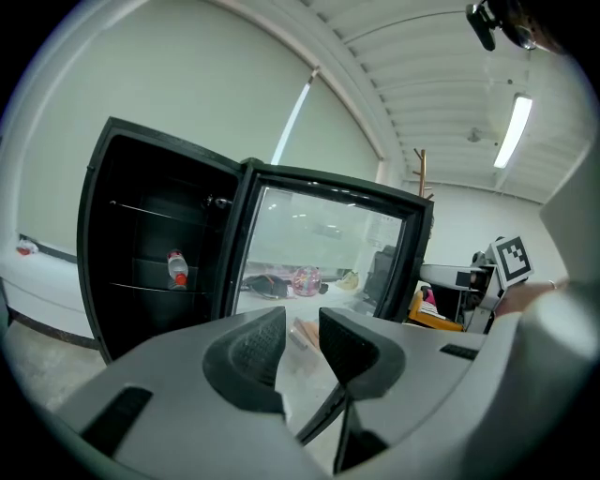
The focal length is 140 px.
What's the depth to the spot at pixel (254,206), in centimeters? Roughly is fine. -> roughly 29 centimeters
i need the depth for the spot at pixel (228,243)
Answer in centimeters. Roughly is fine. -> roughly 29 centimeters
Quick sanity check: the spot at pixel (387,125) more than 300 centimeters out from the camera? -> no
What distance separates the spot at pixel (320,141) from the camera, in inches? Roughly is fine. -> roughly 48 inches
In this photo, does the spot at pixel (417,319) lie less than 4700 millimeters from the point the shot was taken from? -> yes
